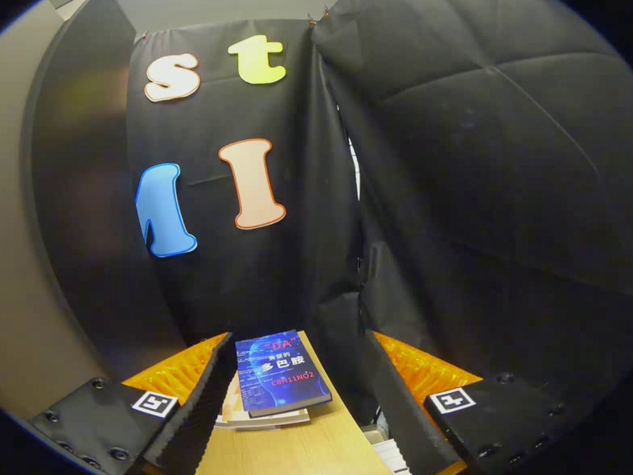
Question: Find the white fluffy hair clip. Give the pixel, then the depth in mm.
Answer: I can't answer that: there isn't a white fluffy hair clip in the photo.

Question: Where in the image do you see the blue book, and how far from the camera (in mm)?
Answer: (279, 372), 466 millimeters

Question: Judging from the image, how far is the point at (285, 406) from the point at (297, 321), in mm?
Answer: 560 millimeters

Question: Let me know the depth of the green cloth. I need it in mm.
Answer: I can't find the green cloth in this picture.

